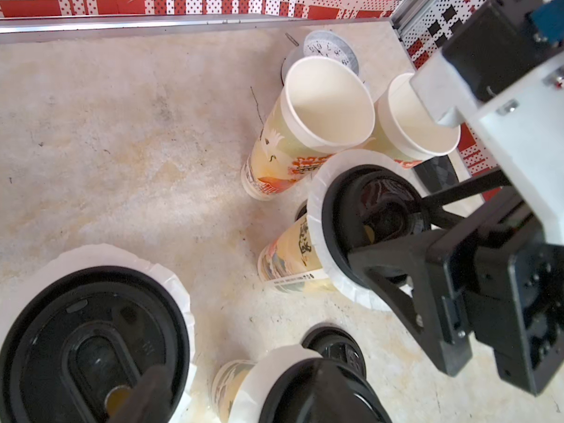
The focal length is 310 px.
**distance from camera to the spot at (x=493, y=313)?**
14.8 cm.

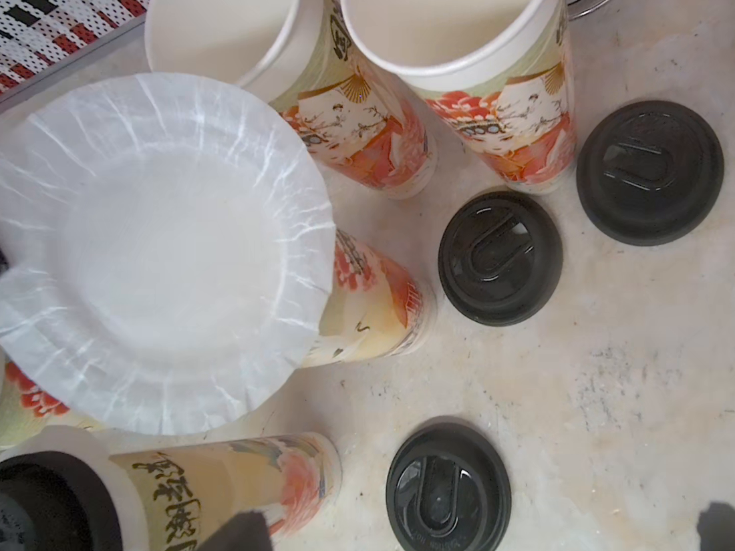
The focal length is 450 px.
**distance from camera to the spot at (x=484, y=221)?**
30.3 cm.

